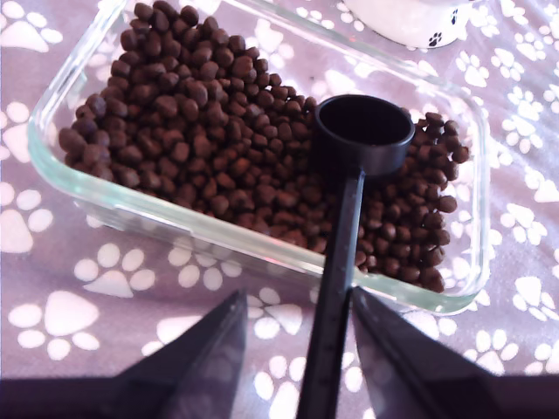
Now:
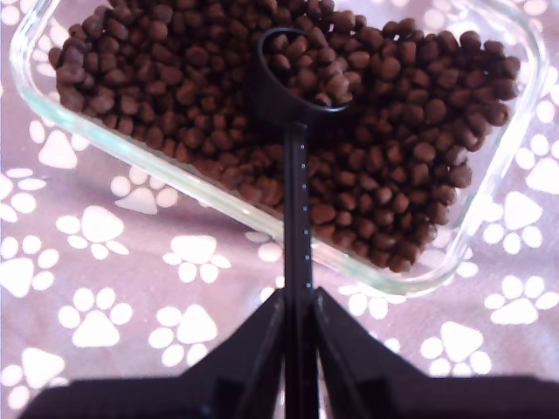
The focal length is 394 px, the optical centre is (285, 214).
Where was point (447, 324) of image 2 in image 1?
hidden
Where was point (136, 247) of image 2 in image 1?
[111, 337]
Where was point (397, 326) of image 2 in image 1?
hidden
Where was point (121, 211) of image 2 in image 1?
[93, 296]
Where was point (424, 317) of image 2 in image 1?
hidden
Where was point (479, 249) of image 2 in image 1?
hidden
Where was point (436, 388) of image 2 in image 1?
on the gripper
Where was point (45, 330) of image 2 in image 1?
out of view
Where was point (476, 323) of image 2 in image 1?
hidden
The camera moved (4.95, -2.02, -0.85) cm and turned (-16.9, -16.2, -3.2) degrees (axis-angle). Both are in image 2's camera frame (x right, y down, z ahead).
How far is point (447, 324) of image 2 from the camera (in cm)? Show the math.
In image 1: hidden, so can't triangulate
Depth ≈ 20.3 cm
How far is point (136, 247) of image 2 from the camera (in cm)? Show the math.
In image 1: (111, 337)
Lens distortion: small
With the camera's turn undone = (111, 337) rotated by (16.9, 16.2, 3.2) degrees = (234, 206)
Shift in x = 234 − 136 = 98 px
Pixels from centre = 234 − 285 = -51 px
Depth = (focal length × move right − pixels from centre × move ahead) / shift = (394 × 4.95 − (-51) × (-0.85)) / 98 = (1950.3 − 43.35) / 98 = 1906.95 / 98 = 19.5 cm
